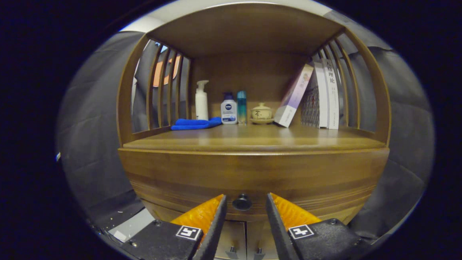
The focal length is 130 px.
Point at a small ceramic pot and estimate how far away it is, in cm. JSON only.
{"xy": [261, 111], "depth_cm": 49.3}
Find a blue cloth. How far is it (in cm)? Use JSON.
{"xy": [185, 124], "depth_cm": 42.1}
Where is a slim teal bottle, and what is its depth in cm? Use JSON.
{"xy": [242, 94], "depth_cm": 50.8}
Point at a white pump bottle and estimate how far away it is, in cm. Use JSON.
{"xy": [201, 96], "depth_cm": 48.0}
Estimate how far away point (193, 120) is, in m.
0.449
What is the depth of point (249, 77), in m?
0.514
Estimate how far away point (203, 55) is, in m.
0.398
